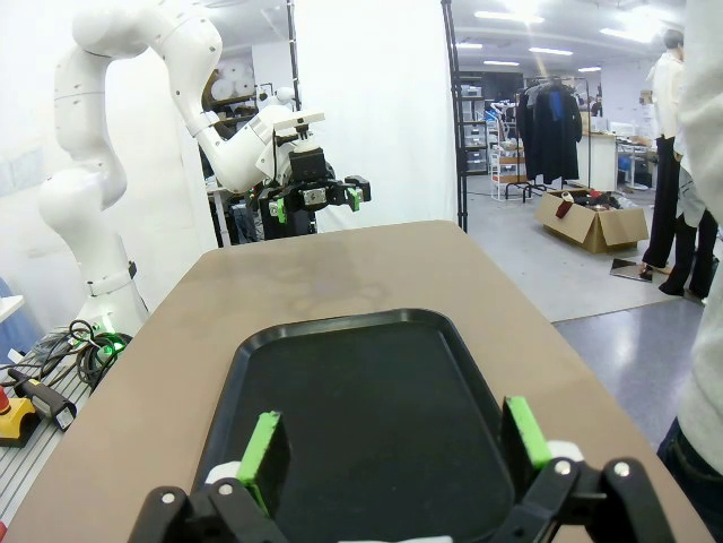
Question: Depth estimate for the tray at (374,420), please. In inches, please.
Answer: Approx. 13.7 inches.

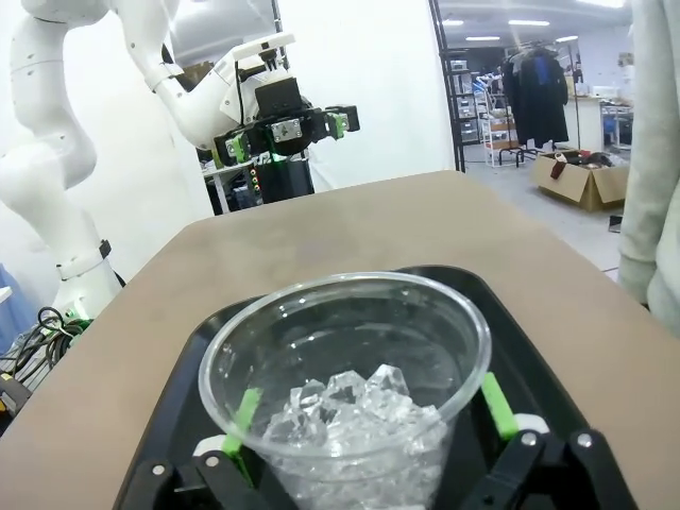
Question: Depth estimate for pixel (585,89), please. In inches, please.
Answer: Approx. 169.4 inches.

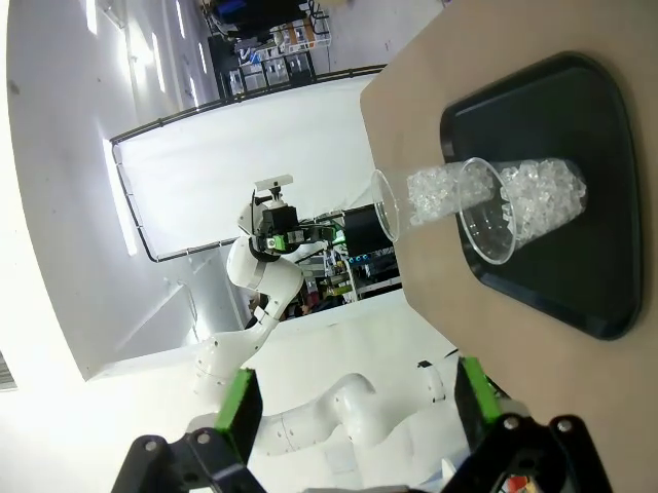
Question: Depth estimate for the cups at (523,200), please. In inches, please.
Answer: Approx. 11.1 inches.

